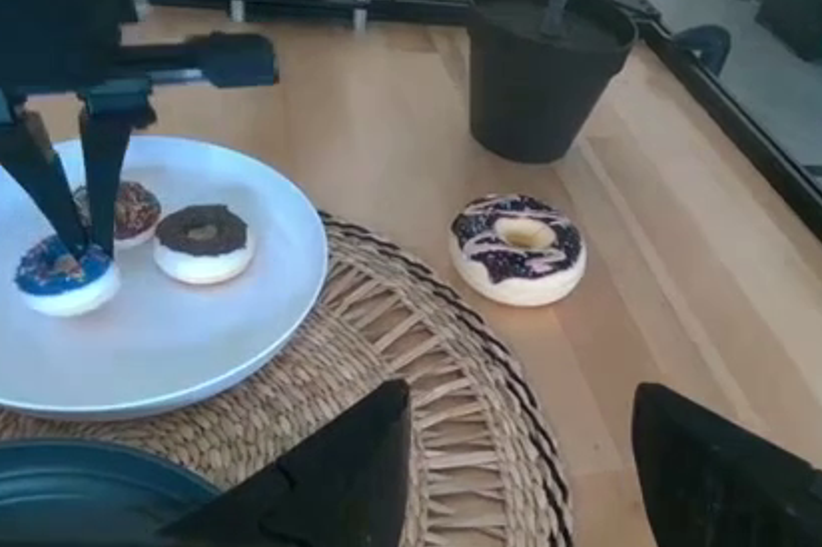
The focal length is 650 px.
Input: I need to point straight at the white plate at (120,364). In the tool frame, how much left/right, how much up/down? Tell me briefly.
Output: Shift 17 centimetres to the left and 7 centimetres down.
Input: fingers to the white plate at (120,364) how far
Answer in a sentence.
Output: The Euclidean distance from the gripper fingertips to the white plate at (120,364) is 25 centimetres.
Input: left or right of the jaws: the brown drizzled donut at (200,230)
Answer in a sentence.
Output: Compared with the jaws, the brown drizzled donut at (200,230) is off to the left.
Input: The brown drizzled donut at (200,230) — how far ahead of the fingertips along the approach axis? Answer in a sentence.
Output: Moving straight along its axis, the tool tip reaches the level of the brown drizzled donut at (200,230) after 24 centimetres.
